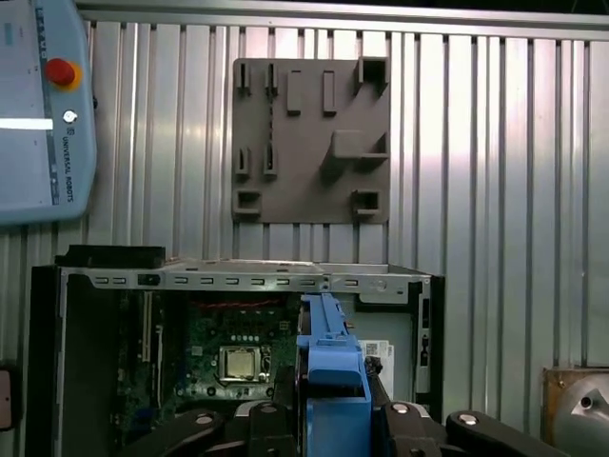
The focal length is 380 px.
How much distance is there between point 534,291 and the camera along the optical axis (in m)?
0.509

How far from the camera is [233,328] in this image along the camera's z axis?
0.477m

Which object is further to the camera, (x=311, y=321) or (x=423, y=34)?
(x=423, y=34)

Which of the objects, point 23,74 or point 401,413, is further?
point 23,74

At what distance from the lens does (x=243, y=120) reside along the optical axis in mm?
491

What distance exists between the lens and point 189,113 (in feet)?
1.630

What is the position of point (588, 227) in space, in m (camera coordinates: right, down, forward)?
(0.392, -0.008, 0.513)

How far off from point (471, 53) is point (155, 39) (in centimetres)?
43.1

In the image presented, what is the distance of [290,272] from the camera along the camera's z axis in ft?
1.095

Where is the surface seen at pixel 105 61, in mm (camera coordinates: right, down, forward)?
(-265, -228, 495)

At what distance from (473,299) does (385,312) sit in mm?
225

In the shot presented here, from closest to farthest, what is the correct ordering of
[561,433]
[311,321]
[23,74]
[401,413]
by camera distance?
[401,413] → [311,321] → [23,74] → [561,433]

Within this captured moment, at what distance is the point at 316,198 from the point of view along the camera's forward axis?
494 mm

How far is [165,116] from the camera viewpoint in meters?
0.496

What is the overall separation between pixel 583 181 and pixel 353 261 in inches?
13.37

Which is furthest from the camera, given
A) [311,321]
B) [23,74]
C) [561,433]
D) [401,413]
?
[561,433]

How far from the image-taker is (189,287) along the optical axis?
1.062ft

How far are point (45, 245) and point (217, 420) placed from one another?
19.64 inches

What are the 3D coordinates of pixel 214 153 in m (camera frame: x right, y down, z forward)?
(-0.119, -0.104, 0.496)

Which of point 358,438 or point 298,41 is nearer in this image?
point 358,438

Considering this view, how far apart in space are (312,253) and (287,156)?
0.131 metres

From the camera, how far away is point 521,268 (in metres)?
0.509
